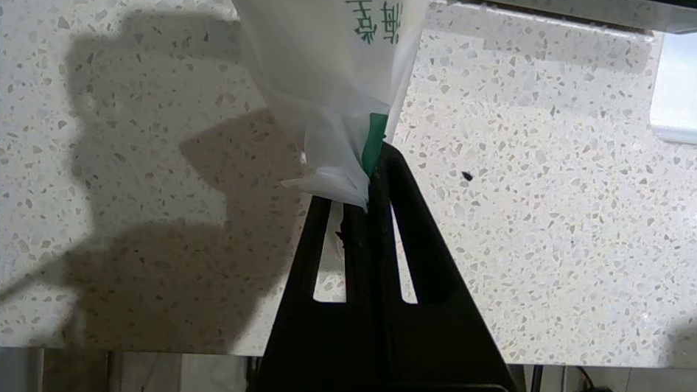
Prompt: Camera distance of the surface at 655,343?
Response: Around 28.5 cm.

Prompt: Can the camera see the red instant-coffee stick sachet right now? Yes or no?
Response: No.

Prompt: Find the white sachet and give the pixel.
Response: 325,54

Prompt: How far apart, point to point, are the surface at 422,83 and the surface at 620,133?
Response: Around 11.1 cm.

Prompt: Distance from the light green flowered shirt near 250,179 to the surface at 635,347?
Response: No light green flowered shirt in this image.

